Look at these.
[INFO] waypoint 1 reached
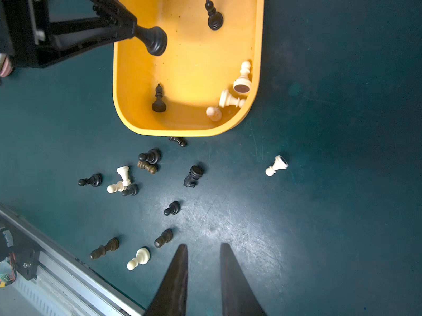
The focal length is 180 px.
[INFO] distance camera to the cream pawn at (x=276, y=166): 21 cm
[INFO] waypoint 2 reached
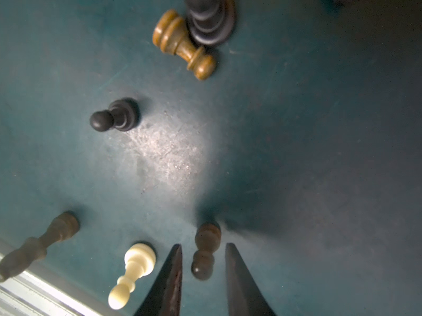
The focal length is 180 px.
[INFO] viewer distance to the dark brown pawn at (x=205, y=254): 10 cm
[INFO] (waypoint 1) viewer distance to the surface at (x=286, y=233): 21 cm
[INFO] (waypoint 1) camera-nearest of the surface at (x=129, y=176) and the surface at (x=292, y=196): the surface at (x=292, y=196)
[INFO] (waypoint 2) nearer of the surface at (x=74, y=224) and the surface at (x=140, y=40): the surface at (x=140, y=40)
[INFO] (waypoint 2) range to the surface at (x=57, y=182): 12 cm
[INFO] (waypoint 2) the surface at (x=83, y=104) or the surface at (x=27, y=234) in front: the surface at (x=83, y=104)
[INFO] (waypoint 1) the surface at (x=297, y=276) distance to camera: 21 cm
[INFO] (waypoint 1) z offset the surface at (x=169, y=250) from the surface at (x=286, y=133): 4 cm
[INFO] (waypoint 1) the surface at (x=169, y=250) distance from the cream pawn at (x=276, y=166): 19 cm
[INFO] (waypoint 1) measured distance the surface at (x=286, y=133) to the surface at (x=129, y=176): 23 cm
